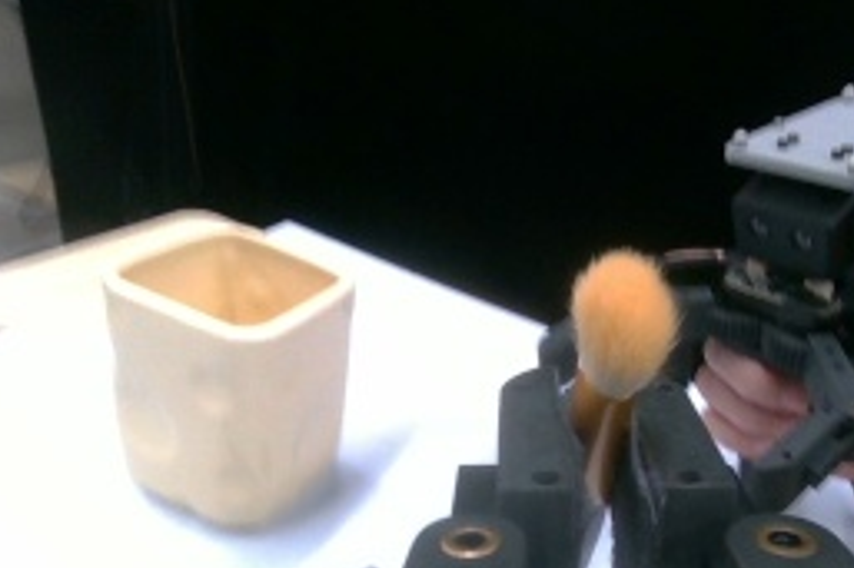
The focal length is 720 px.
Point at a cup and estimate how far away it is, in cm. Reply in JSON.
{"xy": [227, 300], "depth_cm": 35.4}
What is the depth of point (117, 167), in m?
1.25
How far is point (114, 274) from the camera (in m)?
0.28
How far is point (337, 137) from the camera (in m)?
1.11
